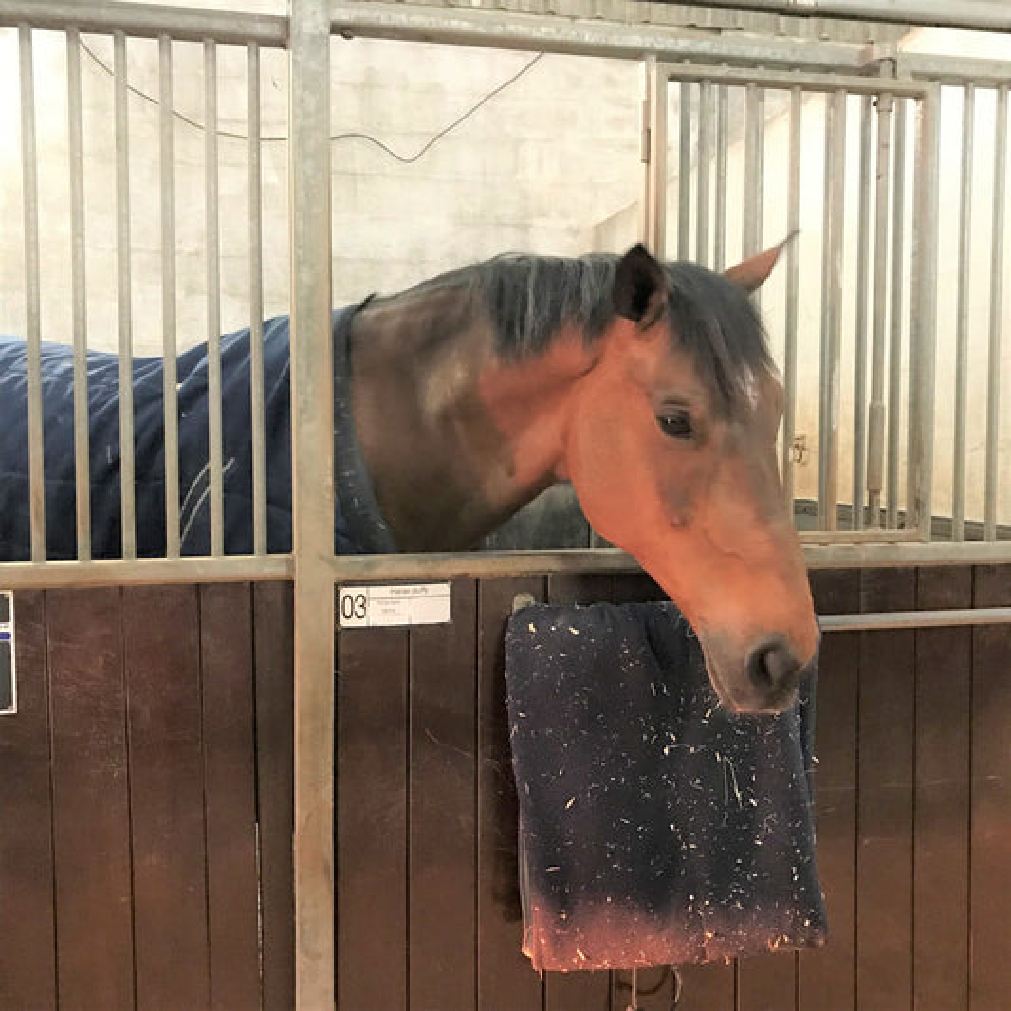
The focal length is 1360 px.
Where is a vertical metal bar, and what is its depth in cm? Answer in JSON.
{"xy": [33, 294], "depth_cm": 250.2}
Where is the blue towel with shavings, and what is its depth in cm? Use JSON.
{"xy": [651, 797], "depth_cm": 262.7}
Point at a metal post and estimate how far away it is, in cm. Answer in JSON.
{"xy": [78, 298], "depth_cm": 250.8}
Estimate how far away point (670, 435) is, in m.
2.486
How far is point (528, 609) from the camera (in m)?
2.614
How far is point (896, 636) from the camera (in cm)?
288.8
